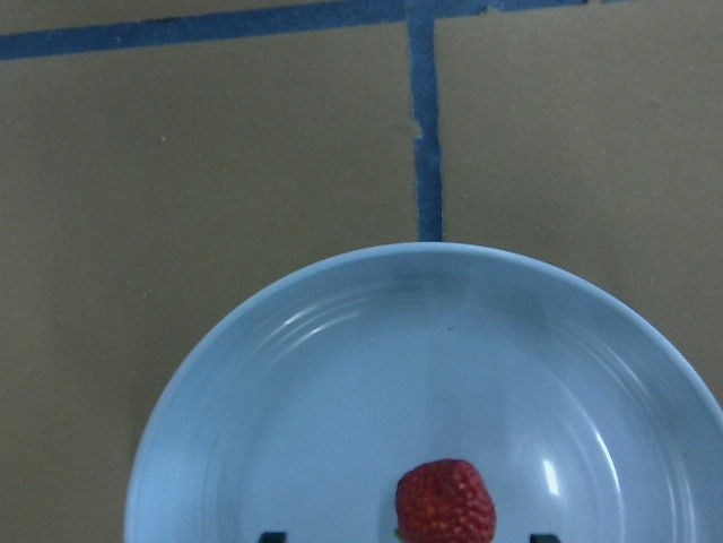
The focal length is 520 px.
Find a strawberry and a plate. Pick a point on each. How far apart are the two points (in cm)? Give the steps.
Strawberry: pixel (444, 501), depth ≈ 17.4 cm
Plate: pixel (282, 373), depth ≈ 18.4 cm
Gap in the image plane ≈ 6.9 cm
Depth gap = 18.4 − 17.4 = 1.0 cm
Straight-line distance = √(gap in the image plane² + depth gap²) = √(6.9² + 1.0²) = 7.0 cm
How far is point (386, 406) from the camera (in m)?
0.185
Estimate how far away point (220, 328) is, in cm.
16.7
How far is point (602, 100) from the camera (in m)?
0.182
